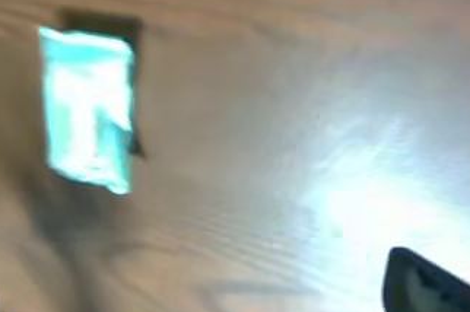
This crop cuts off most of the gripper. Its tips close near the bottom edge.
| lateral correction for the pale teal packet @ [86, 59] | Left |
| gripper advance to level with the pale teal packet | 10.5 inches |
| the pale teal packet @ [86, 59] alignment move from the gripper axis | 2.7 inches to the left, 1.2 inches down |
